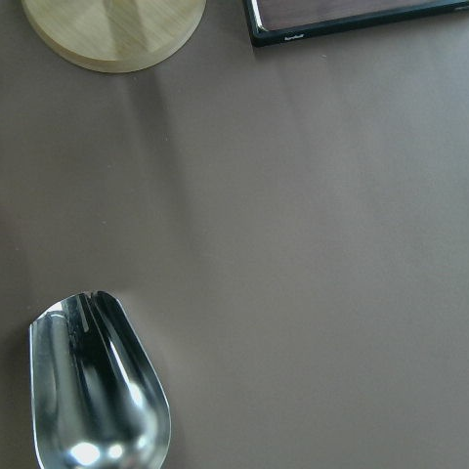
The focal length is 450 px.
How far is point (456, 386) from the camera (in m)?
0.37
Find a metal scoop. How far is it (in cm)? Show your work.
Location: (101, 409)
Opposite edges: (32, 383), (158, 379)
Apparent span = sqrt((158 - 32)**2 + (383 - 379)**2) = 126 px
Physical span ~ 9.2 cm
Depth = focal length * physical span / apparent span = 450 * 9.2 / 126 = 32.9 cm
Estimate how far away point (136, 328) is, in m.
0.36
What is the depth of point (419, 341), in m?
0.37
